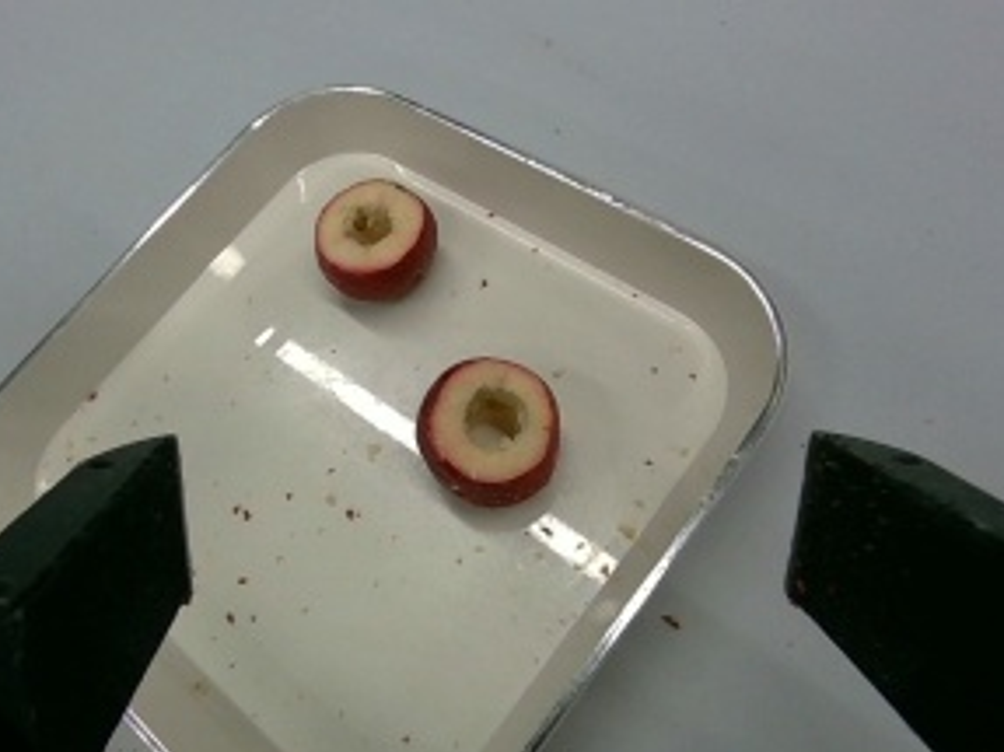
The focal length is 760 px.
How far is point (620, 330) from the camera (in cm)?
17.6
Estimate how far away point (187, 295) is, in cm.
20.9
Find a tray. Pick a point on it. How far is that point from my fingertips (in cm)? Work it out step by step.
Where the fingertips would meet: pixel (478, 463), depth ~ 11.2 cm
Tray: pixel (397, 631), depth ~ 16.0 cm
Ahead = object depth - fingertip depth = 16.0 - 11.2 = 4.8 cm
Right of the fingertips ~ -1.3 cm
Down from the fingertips ~ 3.8 cm
Distance = sqrt(ahead**2 + right**2 + down**2) = sqrt(4.8**2 + (-1.3)**2 + 3.8**2) = 6.3 cm
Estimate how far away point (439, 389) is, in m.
0.157
